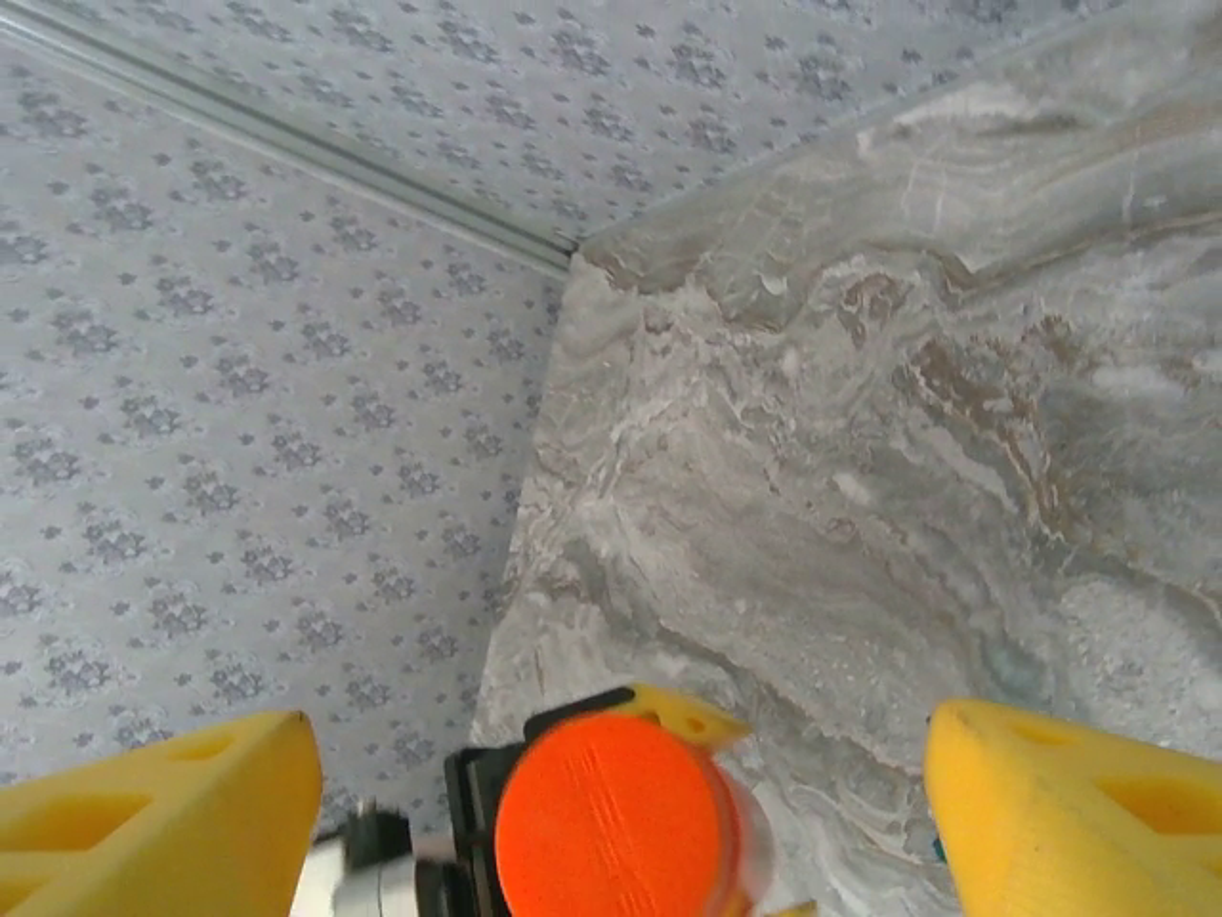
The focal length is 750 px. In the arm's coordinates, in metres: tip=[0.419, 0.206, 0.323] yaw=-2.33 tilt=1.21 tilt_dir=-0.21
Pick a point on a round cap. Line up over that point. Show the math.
Round cap: pixel (613, 820)
Spot straight below the gripper: right of the picture
Offset right in the picture ≈ -0.062 m
Offset up in the picture ≈ -0.007 m
Picture right, in the arm's axes = (cos(yaw), sin(yaw)) = (cos(-2.33), sin(-2.33)) = (-0.688, -0.725)
Picture up, in the arm's axes = (-sin(yaw), cos(yaw)) = (0.725, -0.688)
Move = offset right * picture right + offset up * picture up = -0.062 * (-0.688, -0.725) + (-0.007) * (0.725, -0.688) = (0.038, 0.050) m
Target = tip + move = (0.419, 0.206) + (0.038, 0.050) = (0.457, 0.256) m
Distance to move = sqrt(0.038^2 + 0.050^2) = 0.063 m
Already lined up (within 0.02 m)? 0.063 >= 0.02, so no
